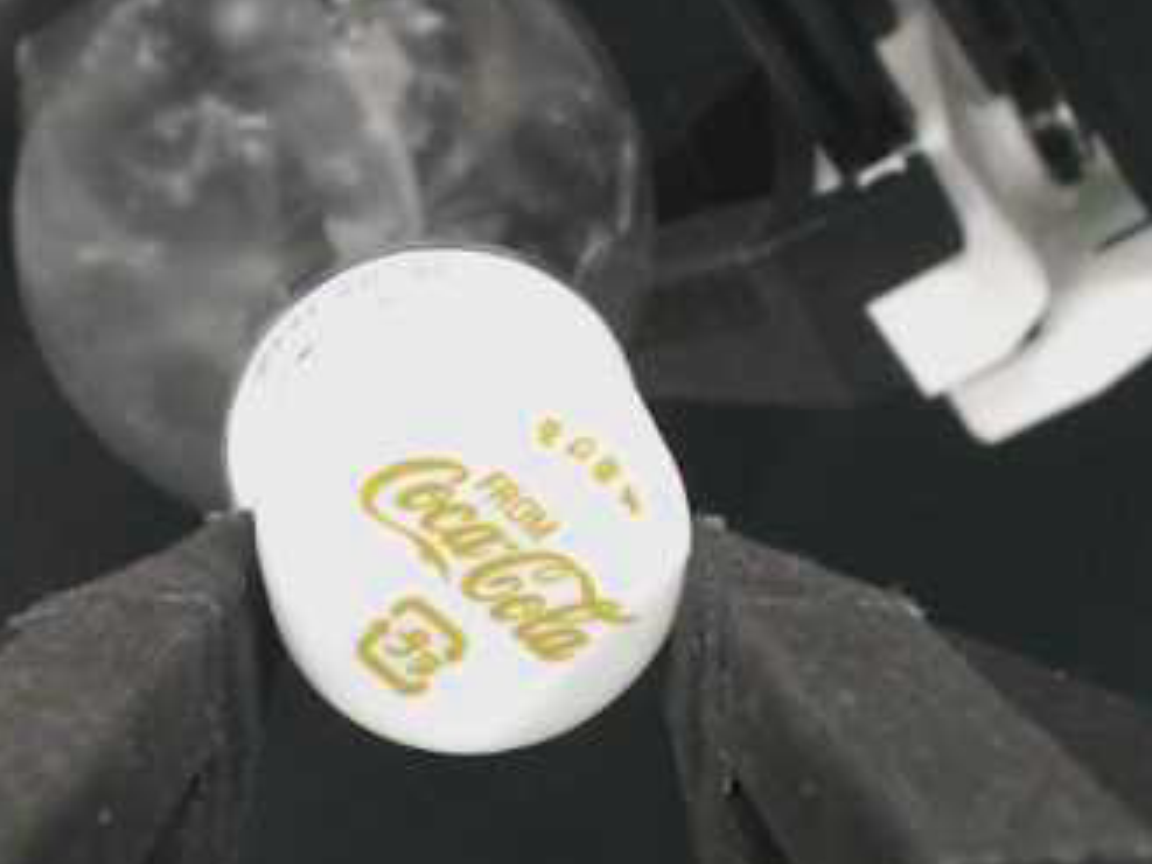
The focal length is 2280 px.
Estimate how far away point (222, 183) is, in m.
0.223
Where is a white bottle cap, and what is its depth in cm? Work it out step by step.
Location: (463, 540)
Edges: (382, 256), (540, 741)
Size in the image = √((540 − 382)² + (741 − 256)²) = 510 px
Real size ≈ 4.1 cm
Depth = focal length × real size / size in the image = 2280 × 4.1 / 510 = 18.3 cm
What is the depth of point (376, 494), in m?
0.174
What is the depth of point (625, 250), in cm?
24.1
